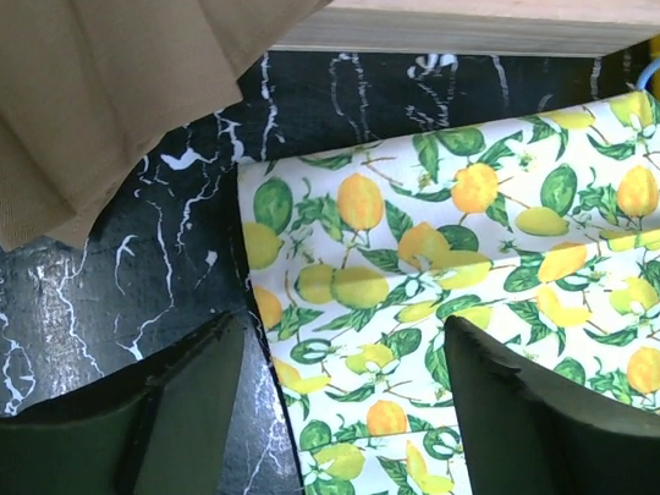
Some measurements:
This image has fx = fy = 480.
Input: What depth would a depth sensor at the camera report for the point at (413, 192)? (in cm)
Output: 20.5
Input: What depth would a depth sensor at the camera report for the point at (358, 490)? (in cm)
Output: 24.0
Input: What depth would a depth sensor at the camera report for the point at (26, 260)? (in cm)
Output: 21.2
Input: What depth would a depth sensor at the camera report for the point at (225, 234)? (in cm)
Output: 23.5
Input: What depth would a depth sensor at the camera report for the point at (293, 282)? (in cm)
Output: 19.9
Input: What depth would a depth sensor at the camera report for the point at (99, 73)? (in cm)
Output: 14.5
